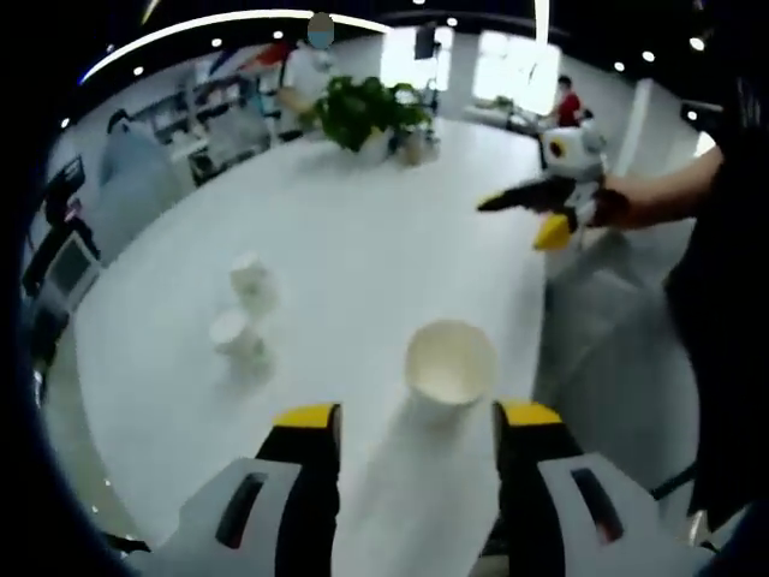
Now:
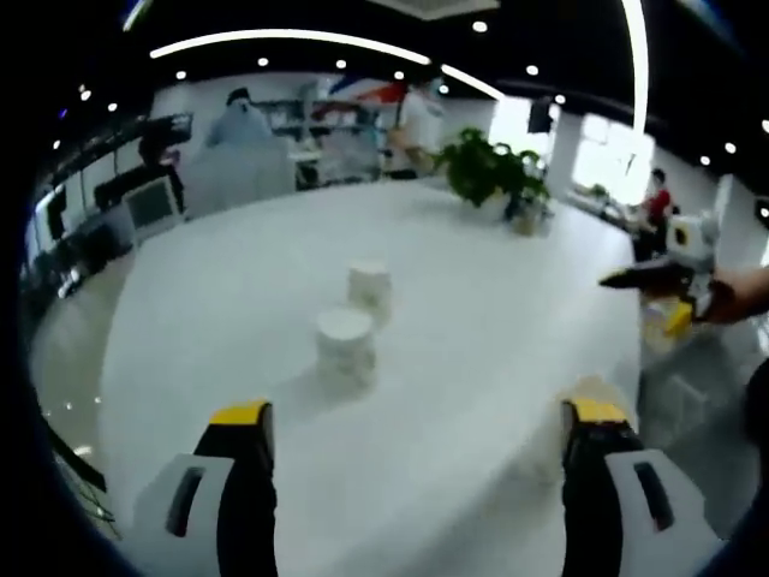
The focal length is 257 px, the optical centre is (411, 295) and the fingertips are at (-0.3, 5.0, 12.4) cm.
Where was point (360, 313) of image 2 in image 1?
[239, 310]
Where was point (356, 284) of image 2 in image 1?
[236, 281]
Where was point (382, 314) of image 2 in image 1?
[266, 301]
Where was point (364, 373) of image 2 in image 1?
[258, 364]
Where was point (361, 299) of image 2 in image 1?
[245, 293]
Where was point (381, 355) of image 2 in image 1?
[270, 342]
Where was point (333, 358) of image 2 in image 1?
[230, 359]
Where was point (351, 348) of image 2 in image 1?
[238, 346]
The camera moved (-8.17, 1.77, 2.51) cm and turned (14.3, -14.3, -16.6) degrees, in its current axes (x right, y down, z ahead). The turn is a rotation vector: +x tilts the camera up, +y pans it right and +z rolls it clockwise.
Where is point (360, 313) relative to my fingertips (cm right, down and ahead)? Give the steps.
Same point in image 1: (239, 310)
Lens distortion: too large to triangulate
Estimated depth ≈ 23.5 cm
Right of the camera = (x - centre x) · depth / focal length = (360 - 411) · 23.5 / 257 = -4.7 cm
Down from the camera = (y - centre y) · depth / focal length = (313 - 295) · 23.5 / 257 = 1.6 cm
From the fingertips = (right, down, depth) - fingertips = (-4.7, 1.6, 23.5) - (-0.3, 5.0, 12.4) = (-4.4, -3.4, 11.1) cm
If I closed now, would that point be between the fingertips? no
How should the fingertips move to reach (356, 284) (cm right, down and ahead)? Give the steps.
Same point in image 1: (236, 281)
Lens distortion: too large to triangulate
Estimated depth ≈ 30.5 cm
Right of the camera = (x - centre x) · depth / focal length = (356 - 411) · 30.5 / 257 = -6.5 cm
Down from the camera = (y - centre y) · depth / focal length = (284 - 295) · 30.5 / 257 = -1.3 cm
From the fingertips = (right, down, depth) - fingertips = (-6.5, -1.3, 30.5) - (-0.3, 5.0, 12.4) = (-6.2, -6.3, 18.1) cm
If I closed now, would that point be between the fingertips? no
